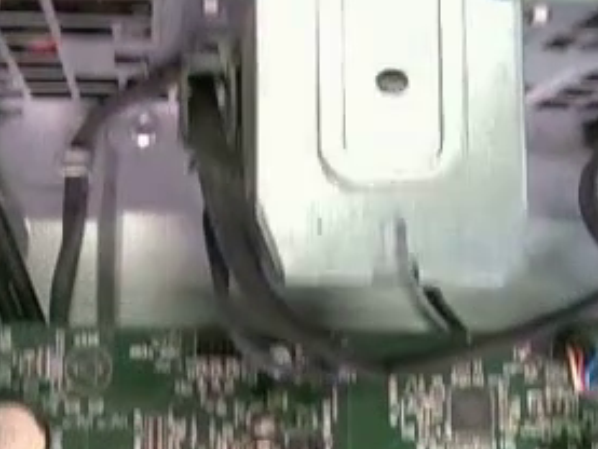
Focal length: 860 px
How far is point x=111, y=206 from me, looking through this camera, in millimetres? 241 mm
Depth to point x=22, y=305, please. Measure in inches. 9.0 in
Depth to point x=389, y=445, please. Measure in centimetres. 23.3 cm
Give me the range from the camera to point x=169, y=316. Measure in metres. 0.239 m
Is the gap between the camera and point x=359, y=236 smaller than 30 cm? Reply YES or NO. YES
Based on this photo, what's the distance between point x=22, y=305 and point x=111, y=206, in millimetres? 38 mm
